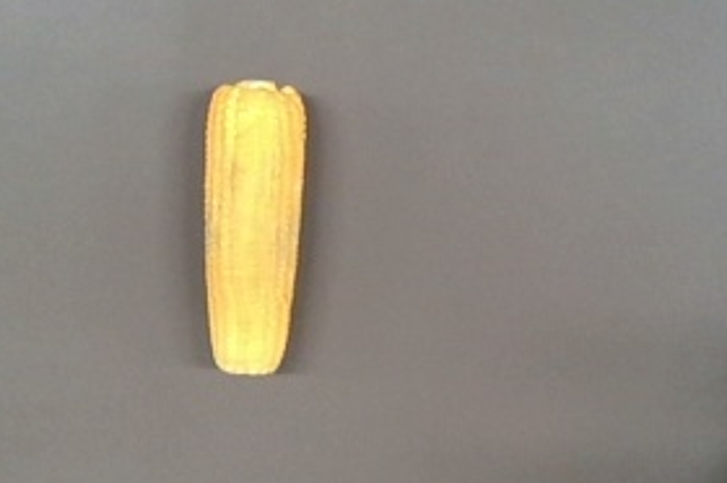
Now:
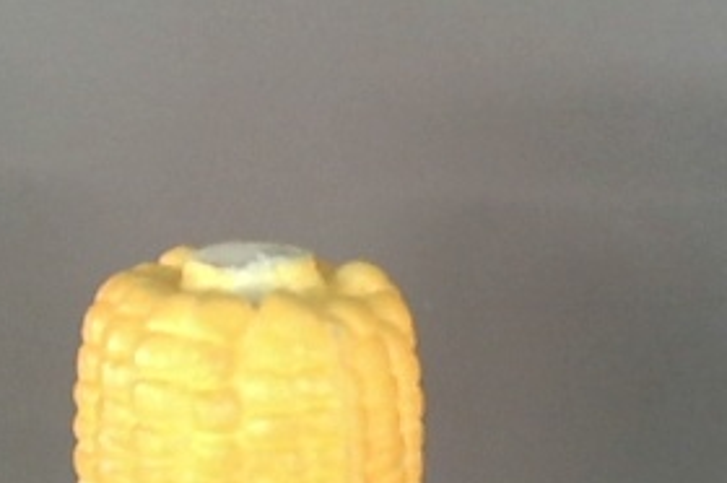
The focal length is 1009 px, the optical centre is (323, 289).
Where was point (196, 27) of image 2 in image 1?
[181, 22]
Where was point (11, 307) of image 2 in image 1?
[64, 186]
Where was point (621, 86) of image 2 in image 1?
[419, 62]
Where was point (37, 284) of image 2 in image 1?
[81, 172]
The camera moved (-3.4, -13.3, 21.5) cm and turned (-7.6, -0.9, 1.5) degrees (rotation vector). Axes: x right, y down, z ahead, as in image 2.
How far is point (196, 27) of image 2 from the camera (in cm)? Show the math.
Same point in image 1: (181, 22)
Lens distortion: small
Corrected for the turn = (181, 22) rotated by (7.6, 0.9, -1.5) degrees = (182, -123)
Disparity in y = -123 − 27 = -150 px
Pixels from centre = -123 − 289 = -412 px
Depth = (focal length × move down − pixels from centre × move ahead) / disparity = (1009 × (-13.3) − (-412) × 21.5) / (-150) = (-13419.7 − (-8858)) / (-150) = -4561.7 / (-150) = 30.4 cm
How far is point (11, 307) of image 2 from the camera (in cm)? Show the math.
Same point in image 1: (64, 186)
Lens distortion: small
Corrected for the turn = (64, 186) rotated by (7.6, 0.9, -1.5) degrees = (71, 56)
Disparity in y = 56 − 307 = -251 px
Pixels from centre = 56 − 289 = -233 px
Depth = (focal length × move down − pixels from centre × move ahead) / disparity = (1009 × (-13.3) − (-233) × 21.5) / (-251) = (-13419.7 − (-5009.5)) / (-251) = -8410.2 / (-251) = 33.5 cm
